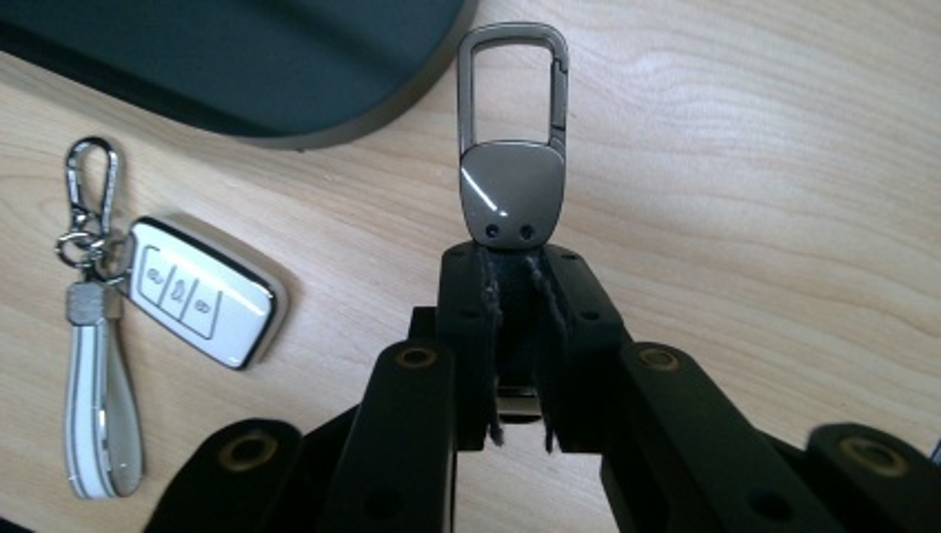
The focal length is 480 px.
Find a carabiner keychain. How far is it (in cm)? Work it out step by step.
Position in the image: (103, 427)
Edge pixels: (89, 138), (105, 495)
Size in the image = √((105 − 89)² + (495 − 138)²) = 357 px
Actual size ≈ 14.4 cm
Depth = focal length × actual size ÷ size in the image = 480 × 14.4 ÷ 357 = 19.4 cm
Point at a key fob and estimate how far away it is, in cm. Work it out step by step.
Position in the image: (207, 294)
Edge pixels: (134, 247), (271, 335)
Size in the image = √((271 − 134)² + (335 − 247)²) = 163 px
Actual size ≈ 6.2 cm
Depth = focal length × actual size ÷ size in the image = 480 × 6.2 ÷ 163 = 18.3 cm
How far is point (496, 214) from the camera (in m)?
0.093
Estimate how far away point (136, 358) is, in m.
0.205
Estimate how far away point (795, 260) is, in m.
0.193
